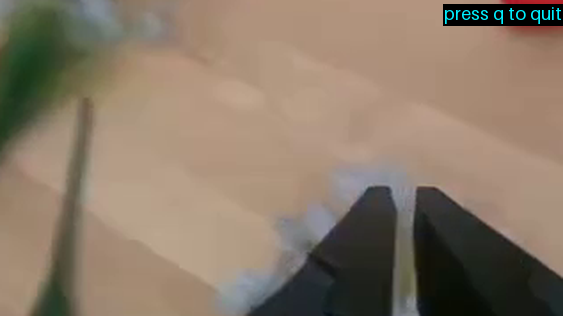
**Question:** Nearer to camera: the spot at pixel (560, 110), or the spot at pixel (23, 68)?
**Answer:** Going with the spot at pixel (560, 110).

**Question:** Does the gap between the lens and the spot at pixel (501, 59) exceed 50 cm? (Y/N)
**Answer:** N

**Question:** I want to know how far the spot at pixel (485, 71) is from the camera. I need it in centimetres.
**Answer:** I'd estimate 29.6 cm.

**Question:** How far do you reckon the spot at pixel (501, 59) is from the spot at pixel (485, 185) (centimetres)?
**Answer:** That's roughly 6.9 cm.

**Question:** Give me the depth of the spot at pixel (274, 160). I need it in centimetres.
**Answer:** Close to 32.7 cm.

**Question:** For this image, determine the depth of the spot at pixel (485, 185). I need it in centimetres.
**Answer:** 28.6 cm, roughly.

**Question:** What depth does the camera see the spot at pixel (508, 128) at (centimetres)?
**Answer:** Looks like 28.7 cm.

